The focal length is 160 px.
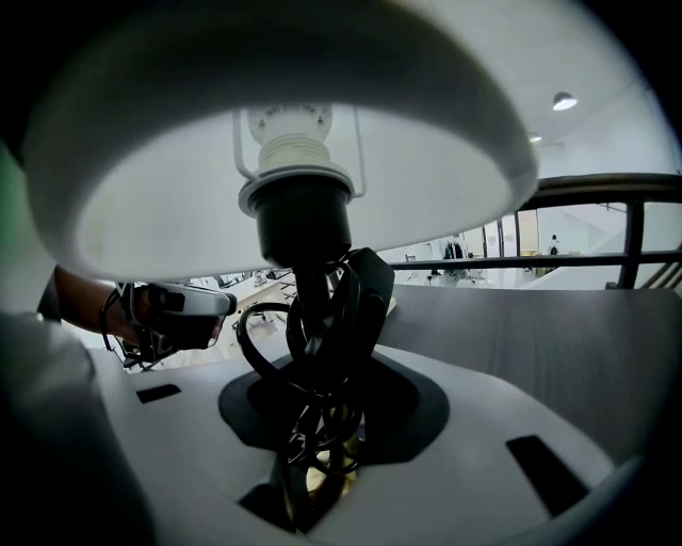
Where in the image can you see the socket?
(302, 218)

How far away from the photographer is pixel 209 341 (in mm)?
183

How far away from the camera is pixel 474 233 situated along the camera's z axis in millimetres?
5370

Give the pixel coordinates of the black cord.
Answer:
(319,331)
